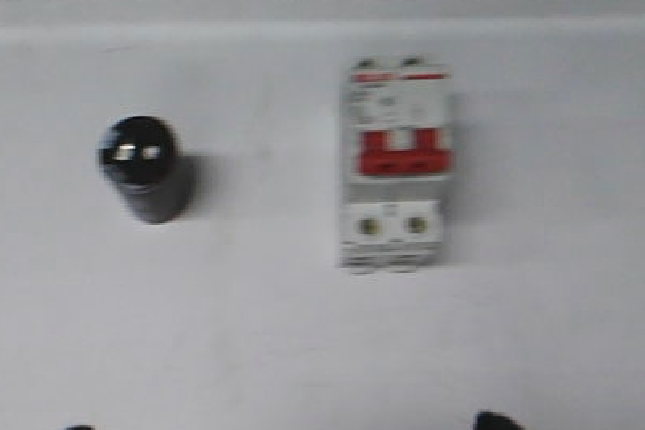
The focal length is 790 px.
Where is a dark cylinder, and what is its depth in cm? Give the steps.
Pixel: (143, 162)
Edge pixels: (118, 190), (177, 145)
Size in the image = √((177 - 118)² + (190 - 145)²) = 74 px
Actual size ≈ 2.8 cm
Depth = focal length × actual size / size in the image = 790 × 2.8 / 74 = 29.9 cm
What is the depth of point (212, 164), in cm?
34.5
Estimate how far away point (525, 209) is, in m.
0.340
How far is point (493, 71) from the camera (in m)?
0.356
